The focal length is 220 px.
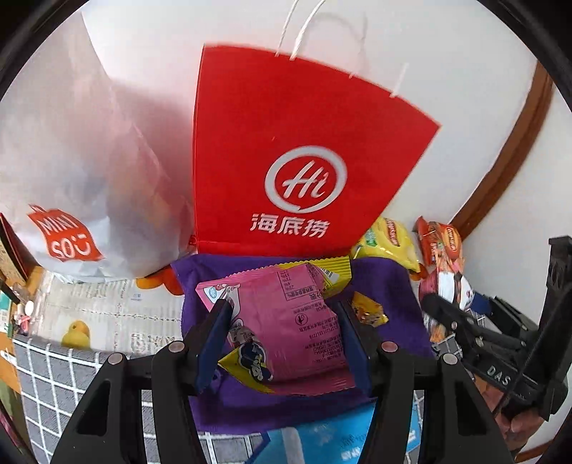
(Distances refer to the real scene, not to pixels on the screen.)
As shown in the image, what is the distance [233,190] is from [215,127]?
72 mm

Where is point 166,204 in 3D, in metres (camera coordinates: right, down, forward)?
(-0.134, -0.050, 0.227)

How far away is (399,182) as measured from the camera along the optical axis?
0.718 feet

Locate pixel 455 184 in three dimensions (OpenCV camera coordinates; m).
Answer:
(0.435, -0.160, 0.406)

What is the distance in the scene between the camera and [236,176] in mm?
198

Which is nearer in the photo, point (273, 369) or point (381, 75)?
point (273, 369)

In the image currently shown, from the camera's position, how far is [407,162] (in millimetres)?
197

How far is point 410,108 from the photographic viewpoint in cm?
14.5

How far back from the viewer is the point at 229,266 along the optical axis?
0.910ft

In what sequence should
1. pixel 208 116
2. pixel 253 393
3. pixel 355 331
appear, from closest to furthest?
pixel 355 331 < pixel 208 116 < pixel 253 393

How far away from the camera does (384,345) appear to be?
2.82 inches

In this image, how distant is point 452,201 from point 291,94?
0.562 metres

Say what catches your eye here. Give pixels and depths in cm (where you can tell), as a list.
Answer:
- red paper bag (296, 150): 18.3 cm
- pink snack packet (293, 321): 10.2 cm
- white Miniso bag (71, 178)
- purple cloth (393, 285): 33.5 cm

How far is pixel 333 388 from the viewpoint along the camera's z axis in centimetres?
9.6

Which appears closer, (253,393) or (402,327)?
(253,393)

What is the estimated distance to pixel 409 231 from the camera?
1.666 ft

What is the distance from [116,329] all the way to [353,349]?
0.273 m

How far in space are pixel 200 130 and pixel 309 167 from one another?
10.6cm
